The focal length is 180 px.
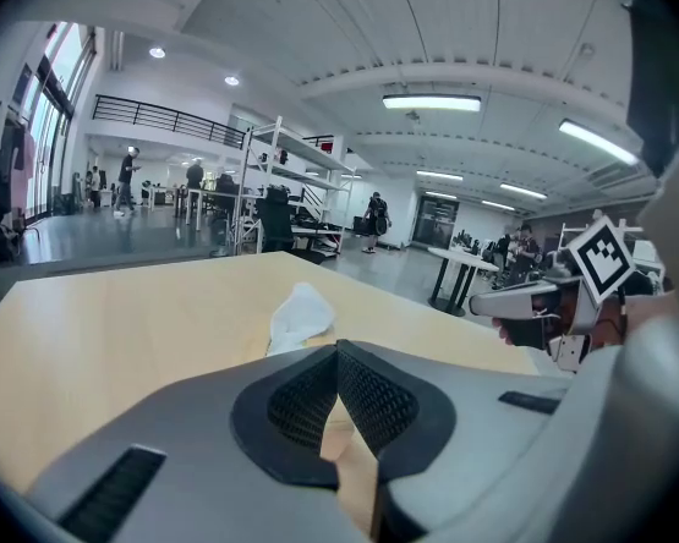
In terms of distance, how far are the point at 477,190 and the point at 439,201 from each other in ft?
4.251

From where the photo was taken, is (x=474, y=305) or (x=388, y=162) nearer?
(x=474, y=305)

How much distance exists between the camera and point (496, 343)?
1.317 ft

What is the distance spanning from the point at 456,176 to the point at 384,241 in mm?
2582

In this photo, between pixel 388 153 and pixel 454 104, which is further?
pixel 388 153

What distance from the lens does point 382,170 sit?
461.9 centimetres

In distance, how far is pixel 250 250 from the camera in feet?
7.630

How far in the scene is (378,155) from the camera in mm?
4287

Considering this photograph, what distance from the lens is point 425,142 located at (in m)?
2.843

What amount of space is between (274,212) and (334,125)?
2480 millimetres

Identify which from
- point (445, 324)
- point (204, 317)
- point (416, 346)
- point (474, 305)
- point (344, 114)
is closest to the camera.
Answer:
point (474, 305)

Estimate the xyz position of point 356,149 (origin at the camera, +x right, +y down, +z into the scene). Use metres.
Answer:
(0.414, -2.794, 3.718)

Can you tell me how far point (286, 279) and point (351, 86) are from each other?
2.508 meters

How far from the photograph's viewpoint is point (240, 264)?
589 mm

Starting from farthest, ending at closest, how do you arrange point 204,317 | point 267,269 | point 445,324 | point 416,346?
1. point 267,269
2. point 445,324
3. point 416,346
4. point 204,317

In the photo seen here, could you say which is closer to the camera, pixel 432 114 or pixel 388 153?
pixel 432 114

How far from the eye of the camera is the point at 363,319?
0.442 metres

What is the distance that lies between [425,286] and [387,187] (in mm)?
3264

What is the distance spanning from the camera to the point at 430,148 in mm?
3218

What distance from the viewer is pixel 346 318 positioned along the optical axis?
43.3 centimetres

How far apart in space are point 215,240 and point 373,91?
305.4 cm

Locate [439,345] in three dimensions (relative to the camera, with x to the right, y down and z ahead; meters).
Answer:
(0.227, 0.171, 0.383)

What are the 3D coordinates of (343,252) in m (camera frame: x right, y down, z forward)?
(0.087, -0.441, 4.271)
